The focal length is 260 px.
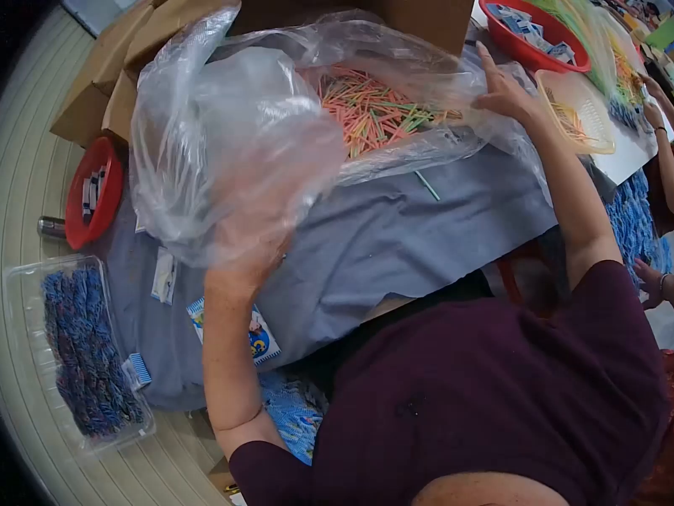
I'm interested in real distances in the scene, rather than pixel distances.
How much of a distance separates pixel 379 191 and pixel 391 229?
6.1 cm

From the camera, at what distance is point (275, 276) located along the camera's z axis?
386mm

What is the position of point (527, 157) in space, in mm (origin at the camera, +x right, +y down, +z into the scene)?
(309, -162, 322)

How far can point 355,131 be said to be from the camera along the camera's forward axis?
38.0 centimetres

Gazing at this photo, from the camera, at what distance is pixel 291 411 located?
53.3cm

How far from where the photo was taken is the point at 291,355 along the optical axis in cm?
37.9

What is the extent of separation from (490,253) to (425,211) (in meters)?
0.122

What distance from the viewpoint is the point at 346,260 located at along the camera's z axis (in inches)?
14.72

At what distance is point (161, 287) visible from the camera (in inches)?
16.01

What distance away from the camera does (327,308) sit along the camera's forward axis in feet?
1.216

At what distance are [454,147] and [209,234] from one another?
0.319 m

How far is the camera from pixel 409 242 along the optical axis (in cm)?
36.4

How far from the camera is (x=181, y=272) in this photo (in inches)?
16.91

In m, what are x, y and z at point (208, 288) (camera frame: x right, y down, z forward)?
(-0.122, 0.032, 0.222)

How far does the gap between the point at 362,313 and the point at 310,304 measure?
2.99 inches

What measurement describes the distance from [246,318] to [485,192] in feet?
1.234

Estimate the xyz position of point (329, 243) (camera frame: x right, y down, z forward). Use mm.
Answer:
(-12, -13, 380)
